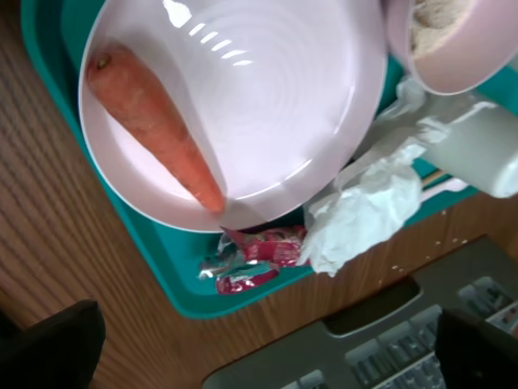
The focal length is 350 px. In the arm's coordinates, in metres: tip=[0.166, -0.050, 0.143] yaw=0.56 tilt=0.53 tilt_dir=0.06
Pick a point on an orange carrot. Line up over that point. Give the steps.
Orange carrot: at (126, 88)
Going straight down, the gripper lands at: (162, 126)
Offset right in the picture ≈ -0.012 m
Offset up in the picture ≈ 0.023 m
Picture right, in the arm's axes = (cos(yaw), sin(yaw)) = (cos(0.56), sin(0.56)) = (0.847, 0.531)
Picture up, in the arm's axes = (-sin(yaw), cos(yaw)) = (-0.531, 0.847)
Move = offset right × picture right + offset up × picture up = -0.012 × (0.847, 0.531) + 0.023 × (-0.531, 0.847) = (-0.022, 0.013) m
Target = tip + move = (0.166, -0.050) + (-0.022, 0.013) = (0.144, -0.037) m
Length of the move = √((-0.022)² + 0.013²) = 0.026 m
Already lined up (within 0.02 m)? 0.026 ≥ 0.02, so no
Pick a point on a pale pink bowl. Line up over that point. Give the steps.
Pale pink bowl: at (481, 47)
Going straight down, the gripper lands at: (162, 126)
Offset right in the picture ≈ 0.216 m
Offset up in the picture ≈ 0.013 m
Picture right, in the arm's axes = (cos(yaw), sin(yaw)) = (cos(0.56), sin(0.56)) = (0.847, 0.531)
Picture up, in the arm's axes = (-sin(yaw), cos(yaw)) = (-0.531, 0.847)
Move = offset right × picture right + offset up × picture up = 0.216 × (0.847, 0.531) + 0.013 × (-0.531, 0.847) = (0.176, 0.126) m
Target = tip + move = (0.166, -0.050) + (0.176, 0.126) = (0.342, 0.076) m
Length of the move = √(0.176² + 0.126²) = 0.216 m
Already lined up (within 0.02 m)? 0.216 ≥ 0.02, so no
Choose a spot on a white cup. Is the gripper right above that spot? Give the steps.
White cup: at (493, 152)
Going straight down, the gripper lands at: (162, 126)
Offset right in the picture ≈ 0.227 m
Offset up in the picture ≈ -0.056 m
Picture right, in the arm's axes = (cos(yaw), sin(yaw)) = (cos(0.56), sin(0.56)) = (0.847, 0.531)
Picture up, in the arm's axes = (-sin(yaw), cos(yaw)) = (-0.531, 0.847)
Move = offset right × picture right + offset up × picture up = 0.227 × (0.847, 0.531) + (-0.056) × (-0.531, 0.847) = (0.222, 0.073) m
Target = tip + move = (0.166, -0.050) + (0.222, 0.073) = (0.388, 0.023) m
Length of the move = √(0.222² + 0.073²) = 0.234 m
Lined up (within 0.02 m)? 0.234 ≥ 0.02, so no
